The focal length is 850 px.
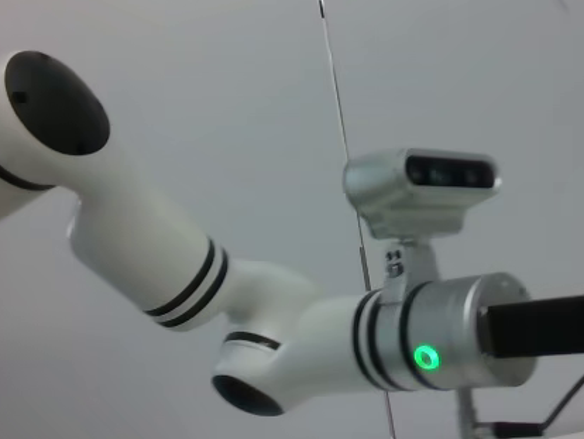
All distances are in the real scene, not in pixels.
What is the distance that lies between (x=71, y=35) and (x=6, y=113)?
428mm

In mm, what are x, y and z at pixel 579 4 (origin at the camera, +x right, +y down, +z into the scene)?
(293, -219, 853)

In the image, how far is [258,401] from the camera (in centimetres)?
56.5

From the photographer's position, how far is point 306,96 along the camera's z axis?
0.846 metres

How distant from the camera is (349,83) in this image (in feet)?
2.783

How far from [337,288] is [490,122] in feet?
0.748

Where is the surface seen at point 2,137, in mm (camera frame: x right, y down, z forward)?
(-143, -41, 438)

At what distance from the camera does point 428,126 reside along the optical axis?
0.849 m

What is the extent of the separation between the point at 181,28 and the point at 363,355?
0.456 metres

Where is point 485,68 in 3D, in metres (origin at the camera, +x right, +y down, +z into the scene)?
(0.196, -0.153, 0.850)

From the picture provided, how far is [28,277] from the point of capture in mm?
838

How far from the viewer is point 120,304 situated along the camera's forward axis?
0.840 metres

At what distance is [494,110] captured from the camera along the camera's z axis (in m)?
0.851

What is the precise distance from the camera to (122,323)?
2.755 ft

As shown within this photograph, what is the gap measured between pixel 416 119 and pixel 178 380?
346 mm

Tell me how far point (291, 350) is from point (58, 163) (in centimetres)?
18.9

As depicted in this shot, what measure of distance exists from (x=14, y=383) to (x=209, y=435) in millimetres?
189

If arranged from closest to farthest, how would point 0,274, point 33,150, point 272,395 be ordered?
point 33,150
point 272,395
point 0,274

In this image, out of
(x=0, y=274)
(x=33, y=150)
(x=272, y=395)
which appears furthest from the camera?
(x=0, y=274)

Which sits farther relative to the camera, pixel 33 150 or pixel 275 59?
pixel 275 59

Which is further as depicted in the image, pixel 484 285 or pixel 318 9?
pixel 318 9

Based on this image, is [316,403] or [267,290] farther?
[316,403]

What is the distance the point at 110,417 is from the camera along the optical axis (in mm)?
839
